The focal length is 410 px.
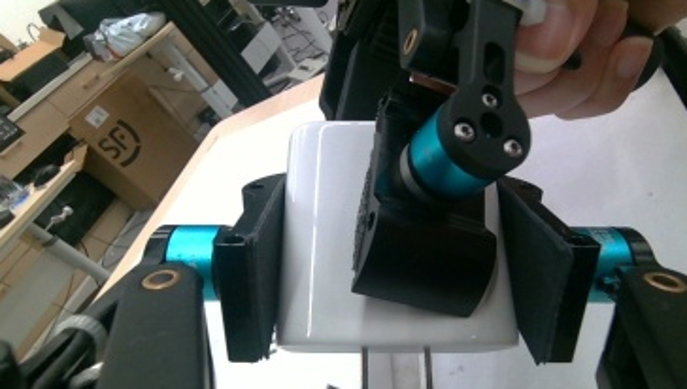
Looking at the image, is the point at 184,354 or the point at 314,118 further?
the point at 314,118

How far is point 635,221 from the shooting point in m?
0.192

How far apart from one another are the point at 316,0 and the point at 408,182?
13.1cm

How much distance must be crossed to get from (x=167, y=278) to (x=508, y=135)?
6.7 cm

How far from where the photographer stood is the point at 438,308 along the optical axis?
0.082 metres

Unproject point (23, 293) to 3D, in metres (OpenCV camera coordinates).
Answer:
(-1.590, 0.493, 2.042)

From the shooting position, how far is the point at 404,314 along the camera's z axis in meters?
0.084

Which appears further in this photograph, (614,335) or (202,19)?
(202,19)

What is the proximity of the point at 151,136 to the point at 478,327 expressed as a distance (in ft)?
10.156

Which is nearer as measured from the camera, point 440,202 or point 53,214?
point 440,202

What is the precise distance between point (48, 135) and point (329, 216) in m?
2.935

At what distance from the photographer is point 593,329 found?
17.0 centimetres

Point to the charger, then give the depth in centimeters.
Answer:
(323, 238), 8.9 centimeters

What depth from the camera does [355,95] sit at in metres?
0.158

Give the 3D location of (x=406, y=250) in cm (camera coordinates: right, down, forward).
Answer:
(1.4, 1.2, 8.9)

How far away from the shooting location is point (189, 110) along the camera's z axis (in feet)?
10.170

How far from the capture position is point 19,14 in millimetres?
2697

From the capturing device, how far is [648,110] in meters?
0.234
